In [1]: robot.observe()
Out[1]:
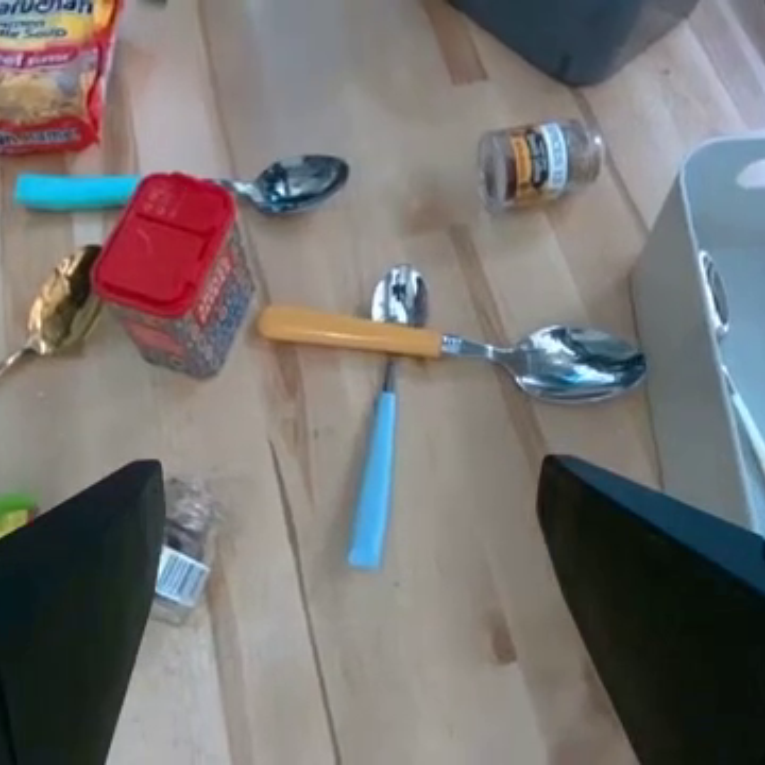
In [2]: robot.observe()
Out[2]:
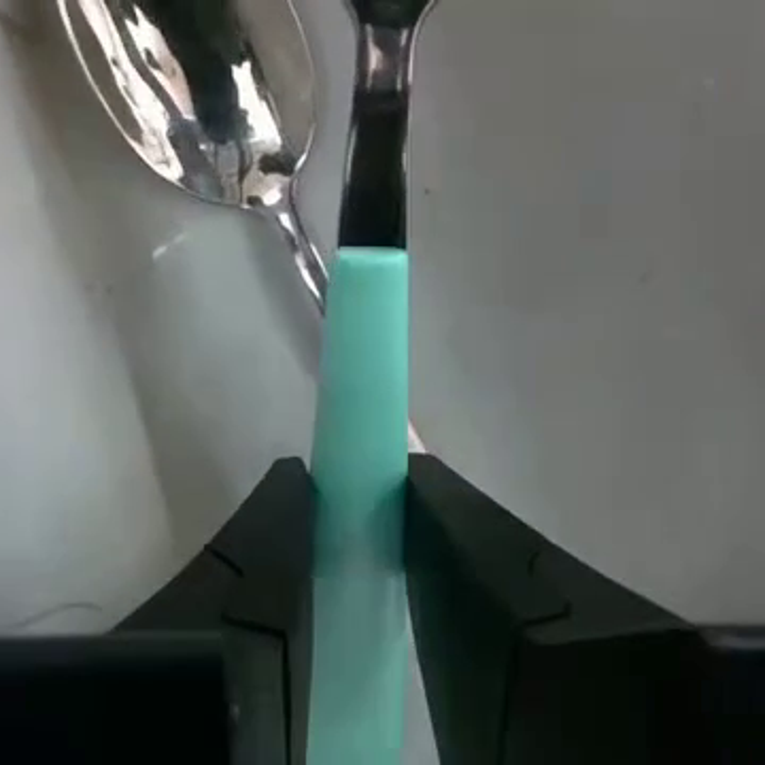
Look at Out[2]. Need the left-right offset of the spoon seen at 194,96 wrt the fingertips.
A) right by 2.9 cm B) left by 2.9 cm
B) left by 2.9 cm
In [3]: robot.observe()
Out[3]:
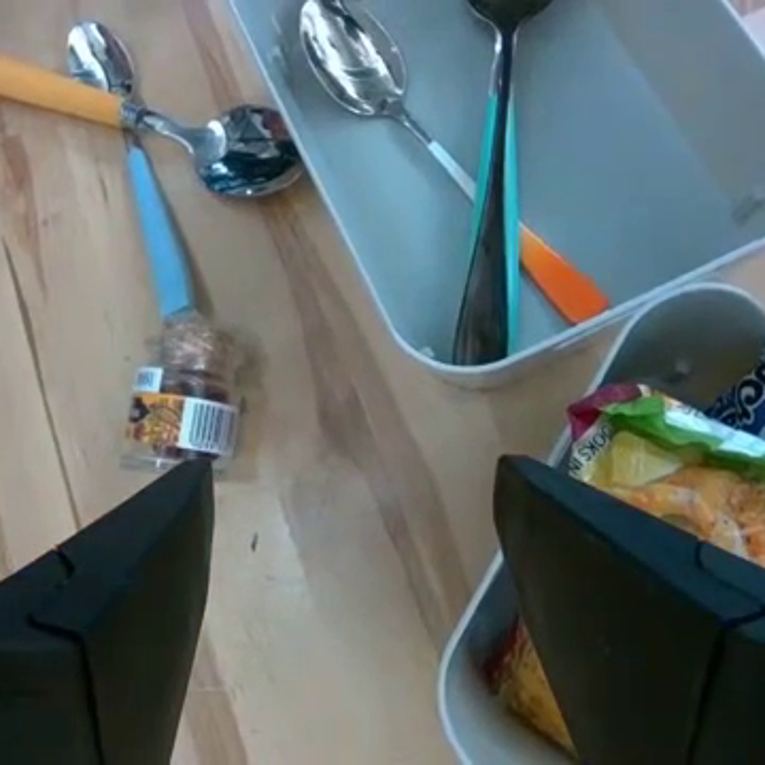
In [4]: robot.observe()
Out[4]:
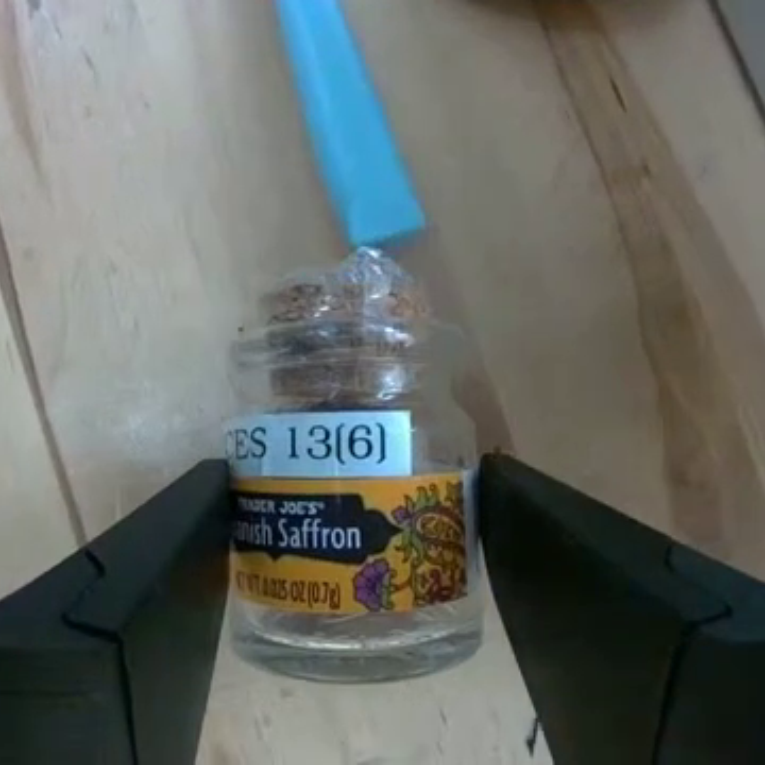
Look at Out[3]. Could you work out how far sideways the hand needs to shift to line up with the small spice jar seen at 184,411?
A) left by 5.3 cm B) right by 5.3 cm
A) left by 5.3 cm
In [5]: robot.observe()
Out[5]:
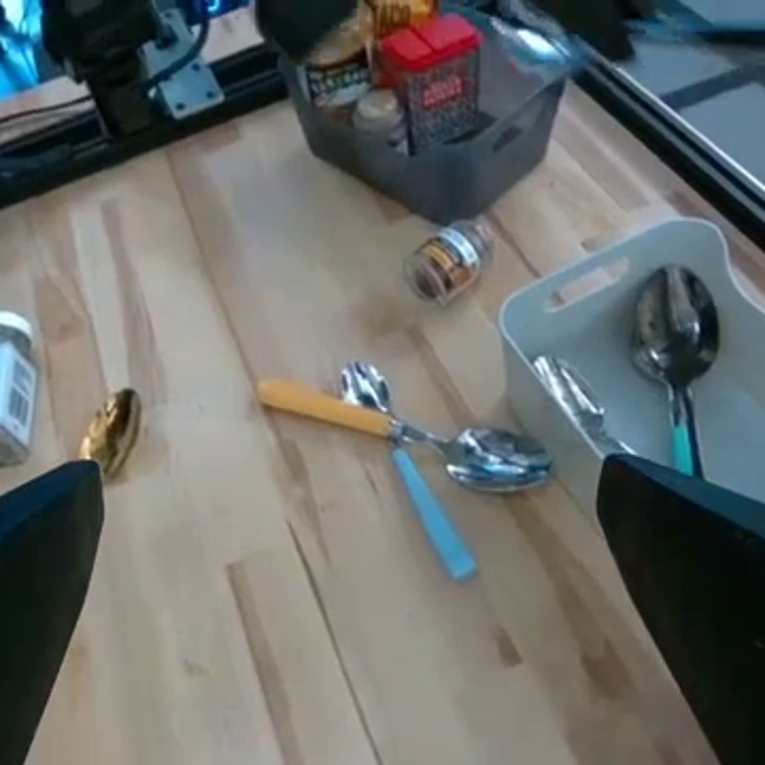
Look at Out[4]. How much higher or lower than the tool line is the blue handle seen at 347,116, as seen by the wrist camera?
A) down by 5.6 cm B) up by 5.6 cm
B) up by 5.6 cm
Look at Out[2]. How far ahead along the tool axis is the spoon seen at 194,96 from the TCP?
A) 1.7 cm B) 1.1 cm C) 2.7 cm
C) 2.7 cm
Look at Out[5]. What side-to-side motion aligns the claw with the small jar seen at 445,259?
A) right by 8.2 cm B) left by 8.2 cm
A) right by 8.2 cm
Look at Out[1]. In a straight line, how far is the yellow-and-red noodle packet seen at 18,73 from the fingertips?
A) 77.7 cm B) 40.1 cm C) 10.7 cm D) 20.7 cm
B) 40.1 cm
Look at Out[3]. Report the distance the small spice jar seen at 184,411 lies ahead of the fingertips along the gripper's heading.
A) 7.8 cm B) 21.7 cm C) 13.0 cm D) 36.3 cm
C) 13.0 cm
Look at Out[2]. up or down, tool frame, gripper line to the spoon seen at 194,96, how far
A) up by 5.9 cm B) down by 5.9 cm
A) up by 5.9 cm
